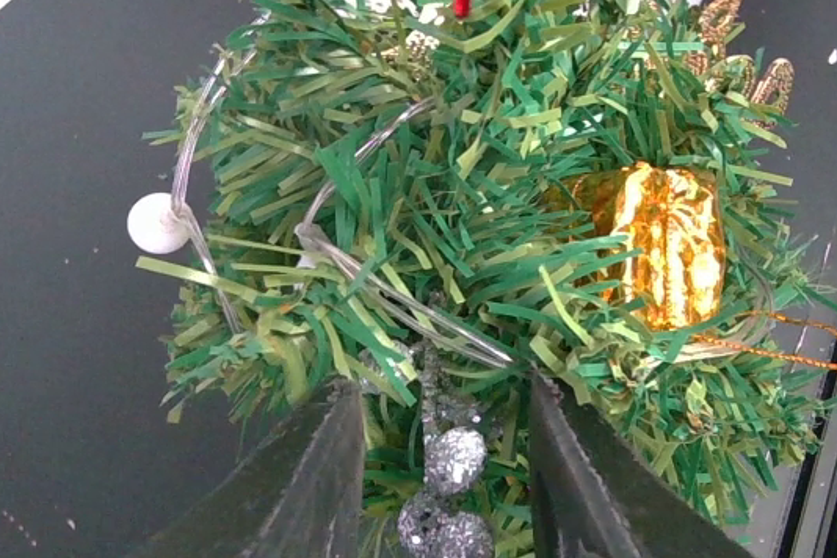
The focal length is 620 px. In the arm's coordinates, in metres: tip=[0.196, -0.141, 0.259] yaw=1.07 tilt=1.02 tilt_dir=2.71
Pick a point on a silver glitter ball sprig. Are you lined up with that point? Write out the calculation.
Silver glitter ball sprig: at (455, 461)
Going straight down, the gripper lands at: (453, 415)
Error right in the picture ≈ 0.001 m
Error up in the picture ≈ -0.008 m
Picture right, in the arm's axes = (cos(yaw), sin(yaw)) = (cos(1.07), sin(1.07)) = (0.480, 0.877)
Picture up, in the arm's axes = (-sin(yaw), cos(yaw)) = (-0.877, 0.480)
Move = error right × picture right + error up × picture up = 0.001 × (0.480, 0.877) + (-0.008) × (-0.877, 0.480) = (0.007, -0.003) m
Goal = tip + move = (0.196, -0.141) + (0.007, -0.003) = (0.203, -0.144) m
Length of the move = √(0.007² + (-0.003)²) = 0.008 m
Lined up (within 0.02 m)? 0.008 < 0.02, so yes
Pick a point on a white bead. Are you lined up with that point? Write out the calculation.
White bead: at (157, 223)
Going straight down, the gripper lands at: (453, 415)
Error right in the picture ≈ -0.076 m
Error up in the picture ≈ 0.052 m
Picture right, in the arm's axes = (cos(yaw), sin(yaw)) = (cos(1.07), sin(1.07)) = (0.480, 0.877)
Picture up, in the arm's axes = (-sin(yaw), cos(yaw)) = (-0.877, 0.480)
Move = error right × picture right + error up × picture up = -0.076 × (0.480, 0.877) + 0.052 × (-0.877, 0.480) = (-0.082, -0.042) m
Goal = tip + move = (0.196, -0.141) + (-0.082, -0.042) = (0.114, -0.183) m
Length of the move = √((-0.082)² + (-0.042)²) = 0.092 m
Lined up (within 0.02 m)? 0.092 ≥ 0.02, so no
